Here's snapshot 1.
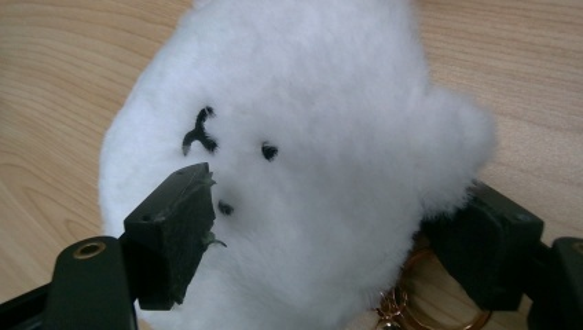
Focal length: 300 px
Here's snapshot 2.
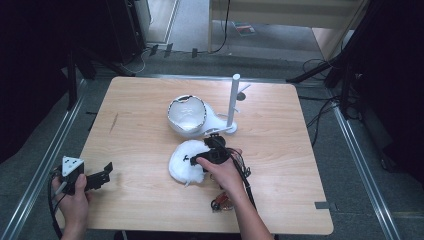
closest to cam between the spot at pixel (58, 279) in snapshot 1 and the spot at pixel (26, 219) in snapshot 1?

spot at pixel (58, 279) in snapshot 1

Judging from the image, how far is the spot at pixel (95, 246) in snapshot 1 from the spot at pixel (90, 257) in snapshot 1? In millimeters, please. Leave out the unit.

4

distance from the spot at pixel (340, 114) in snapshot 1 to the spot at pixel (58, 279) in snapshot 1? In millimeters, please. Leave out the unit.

71

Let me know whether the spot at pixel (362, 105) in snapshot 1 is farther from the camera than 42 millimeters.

yes

